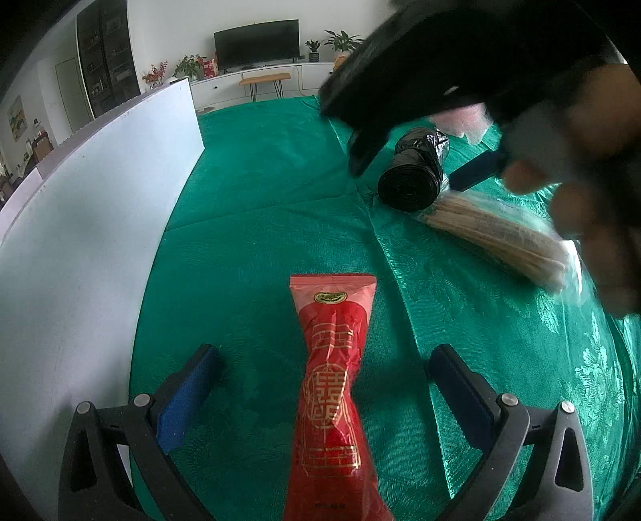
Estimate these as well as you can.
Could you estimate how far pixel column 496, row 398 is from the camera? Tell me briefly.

Somewhere near 6 cm.

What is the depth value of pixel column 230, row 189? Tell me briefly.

20 cm or so.

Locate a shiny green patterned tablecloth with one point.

column 264, row 192

